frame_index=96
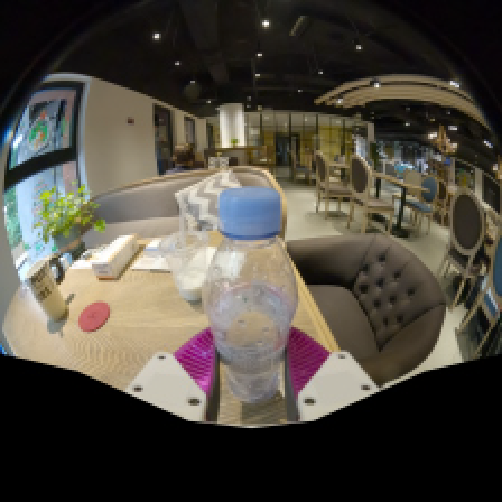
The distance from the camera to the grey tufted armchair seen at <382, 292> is 55.2 cm.
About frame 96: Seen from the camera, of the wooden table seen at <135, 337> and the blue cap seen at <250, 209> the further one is the wooden table.
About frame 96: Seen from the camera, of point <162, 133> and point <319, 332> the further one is point <162, 133>.
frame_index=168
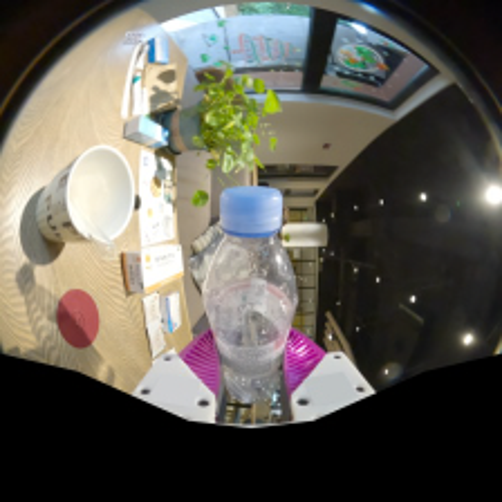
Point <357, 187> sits 331.9 cm from the camera.
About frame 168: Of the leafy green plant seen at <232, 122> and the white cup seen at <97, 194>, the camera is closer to the white cup.
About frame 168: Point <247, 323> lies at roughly 8.4 cm from the camera.
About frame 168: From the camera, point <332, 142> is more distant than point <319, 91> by 96.3 cm.
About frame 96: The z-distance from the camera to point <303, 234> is 230.8 cm.
